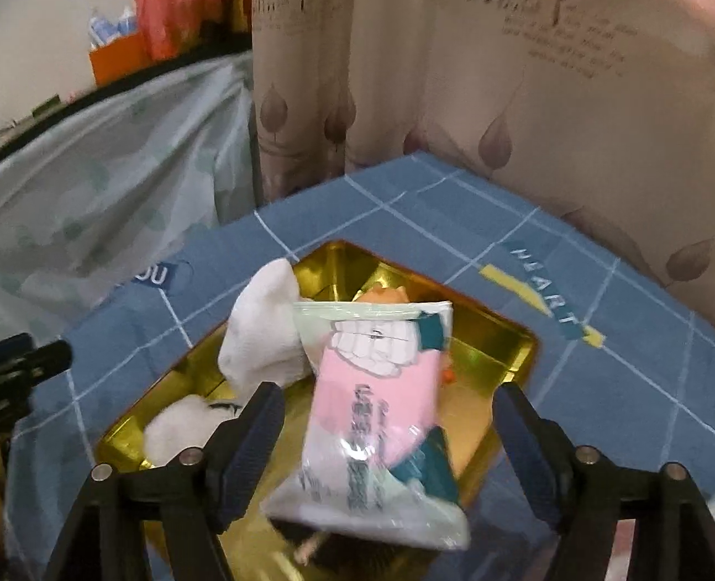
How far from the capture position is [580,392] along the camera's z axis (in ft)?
0.72

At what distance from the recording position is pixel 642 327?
260 millimetres

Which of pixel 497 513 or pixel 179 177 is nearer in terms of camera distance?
pixel 497 513

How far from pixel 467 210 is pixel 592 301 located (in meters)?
0.18

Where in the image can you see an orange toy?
[384, 296]

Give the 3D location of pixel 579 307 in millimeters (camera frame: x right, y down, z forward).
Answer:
(216, 16, 283)

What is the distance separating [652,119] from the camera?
22.5 centimetres

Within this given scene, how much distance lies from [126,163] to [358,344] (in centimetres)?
65.7

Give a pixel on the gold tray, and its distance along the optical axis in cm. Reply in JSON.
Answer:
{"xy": [495, 357], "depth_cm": 23.4}

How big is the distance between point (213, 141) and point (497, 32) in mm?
563

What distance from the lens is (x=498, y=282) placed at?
310 mm

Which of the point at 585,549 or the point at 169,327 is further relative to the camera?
the point at 169,327

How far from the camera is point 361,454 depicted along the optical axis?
5.27 inches

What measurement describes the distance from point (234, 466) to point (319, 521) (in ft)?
0.28

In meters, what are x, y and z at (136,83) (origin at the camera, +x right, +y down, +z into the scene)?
(-0.442, -0.400, 0.469)

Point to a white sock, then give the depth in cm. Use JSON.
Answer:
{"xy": [263, 330], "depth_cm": 19.0}

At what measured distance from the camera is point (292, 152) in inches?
24.45

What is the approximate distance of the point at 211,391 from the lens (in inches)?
8.41

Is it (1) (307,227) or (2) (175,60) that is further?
(2) (175,60)

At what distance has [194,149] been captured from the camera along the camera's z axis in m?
0.60

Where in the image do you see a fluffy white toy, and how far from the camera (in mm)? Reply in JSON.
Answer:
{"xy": [180, 427], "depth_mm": 155}
